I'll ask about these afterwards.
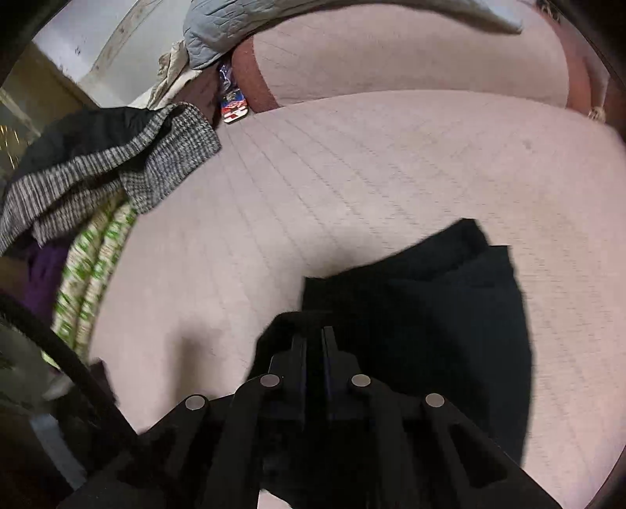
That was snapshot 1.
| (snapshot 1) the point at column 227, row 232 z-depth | 11.6 in |
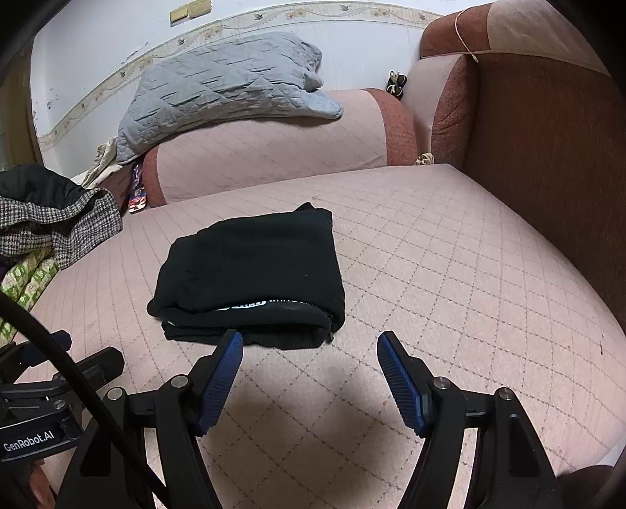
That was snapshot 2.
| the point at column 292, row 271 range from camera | 7.7 in |
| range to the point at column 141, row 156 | 21.8 in |
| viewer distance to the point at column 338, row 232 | 12.7 in |
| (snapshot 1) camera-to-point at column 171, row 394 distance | 8.9 in |
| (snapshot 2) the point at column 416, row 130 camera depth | 21.1 in |
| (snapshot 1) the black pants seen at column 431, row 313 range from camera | 5.9 in |
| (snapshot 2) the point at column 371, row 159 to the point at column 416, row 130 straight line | 7.0 in |
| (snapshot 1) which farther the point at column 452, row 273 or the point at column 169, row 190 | the point at column 169, row 190 |
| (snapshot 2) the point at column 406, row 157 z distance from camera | 21.3 in |
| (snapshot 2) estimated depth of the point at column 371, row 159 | 21.3 in |
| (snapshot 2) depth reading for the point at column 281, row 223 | 10.5 in |
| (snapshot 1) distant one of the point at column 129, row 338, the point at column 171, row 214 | the point at column 171, row 214 |
